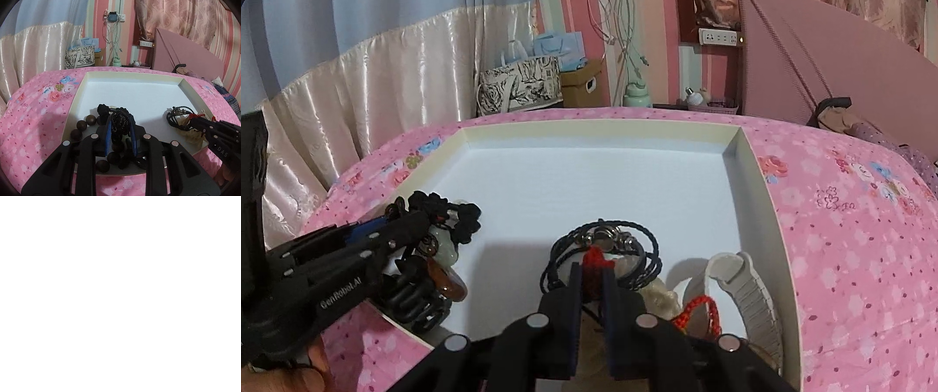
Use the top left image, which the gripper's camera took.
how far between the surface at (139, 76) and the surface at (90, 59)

48.4 cm.

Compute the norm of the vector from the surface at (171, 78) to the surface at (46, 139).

37.0 cm.

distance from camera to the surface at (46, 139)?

11.3 cm.

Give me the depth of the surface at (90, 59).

60.9 cm.

